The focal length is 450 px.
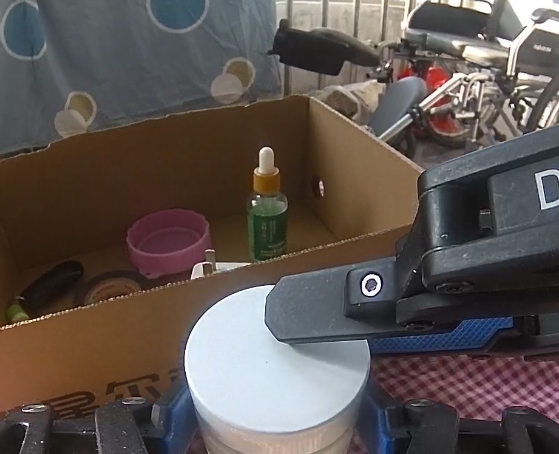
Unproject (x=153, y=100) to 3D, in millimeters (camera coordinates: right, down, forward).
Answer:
(-433, -445, 1498)

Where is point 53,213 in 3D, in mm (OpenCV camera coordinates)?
(-189, -14, 348)

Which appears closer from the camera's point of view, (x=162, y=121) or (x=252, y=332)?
(x=252, y=332)

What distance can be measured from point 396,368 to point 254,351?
0.638 ft

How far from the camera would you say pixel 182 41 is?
142.7 centimetres

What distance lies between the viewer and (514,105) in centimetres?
111.0

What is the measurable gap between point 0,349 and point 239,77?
152.9 centimetres

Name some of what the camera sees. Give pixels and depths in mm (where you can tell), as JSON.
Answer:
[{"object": "white jar", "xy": [276, 360], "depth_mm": 110}, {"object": "pink bowl", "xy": [168, 243]}, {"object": "wheelchair", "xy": [507, 32]}, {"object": "blue sheet", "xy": [45, 26], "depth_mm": 1213}, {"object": "green dropper bottle", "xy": [268, 214], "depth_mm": 339}, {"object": "cardboard box", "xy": [94, 348], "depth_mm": 185}]

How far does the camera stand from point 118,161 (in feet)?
1.16

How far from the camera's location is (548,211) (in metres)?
0.05

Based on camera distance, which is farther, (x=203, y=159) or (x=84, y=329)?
(x=203, y=159)

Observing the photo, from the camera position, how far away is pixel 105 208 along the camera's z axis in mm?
367

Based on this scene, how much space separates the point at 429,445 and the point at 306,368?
0.127 ft

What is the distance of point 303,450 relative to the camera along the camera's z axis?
3.87 inches

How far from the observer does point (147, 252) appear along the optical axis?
1.211 feet

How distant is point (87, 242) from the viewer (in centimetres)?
37.1

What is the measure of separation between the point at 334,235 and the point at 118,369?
0.24 m

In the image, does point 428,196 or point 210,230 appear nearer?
point 428,196
